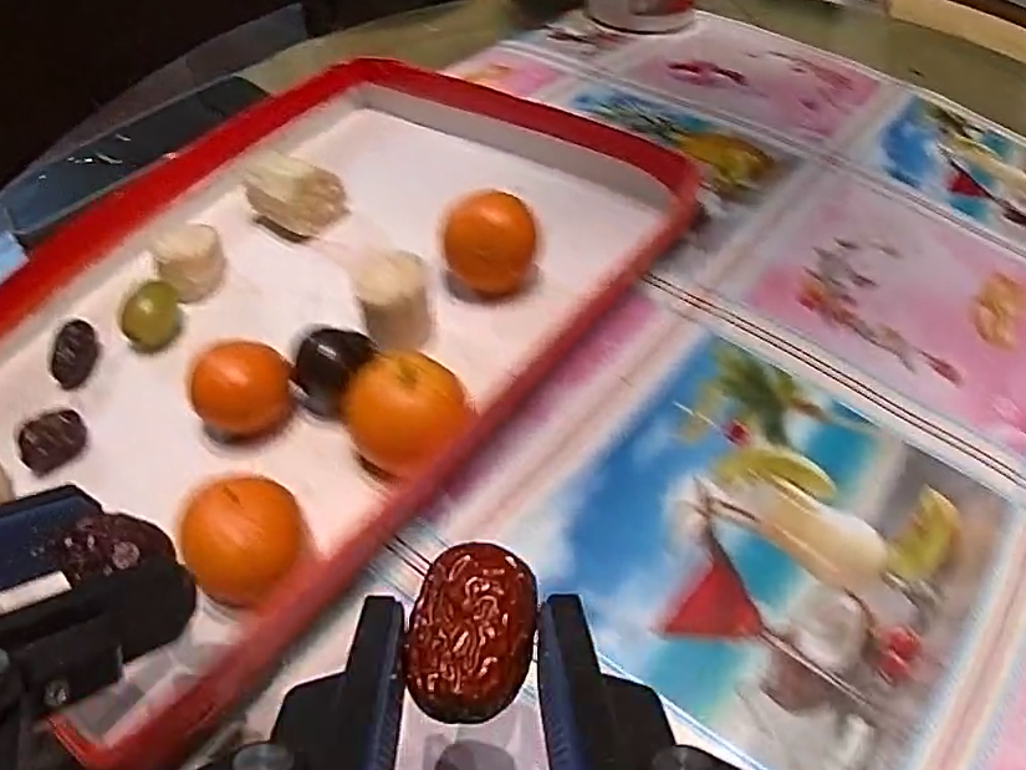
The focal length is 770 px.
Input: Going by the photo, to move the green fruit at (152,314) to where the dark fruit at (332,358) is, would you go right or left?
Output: right
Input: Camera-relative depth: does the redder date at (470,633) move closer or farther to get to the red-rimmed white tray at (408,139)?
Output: farther
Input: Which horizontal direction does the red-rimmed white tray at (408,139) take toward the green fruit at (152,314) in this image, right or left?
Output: left
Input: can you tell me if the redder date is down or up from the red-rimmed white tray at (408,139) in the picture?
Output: down
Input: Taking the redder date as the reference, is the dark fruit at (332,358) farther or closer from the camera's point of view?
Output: farther
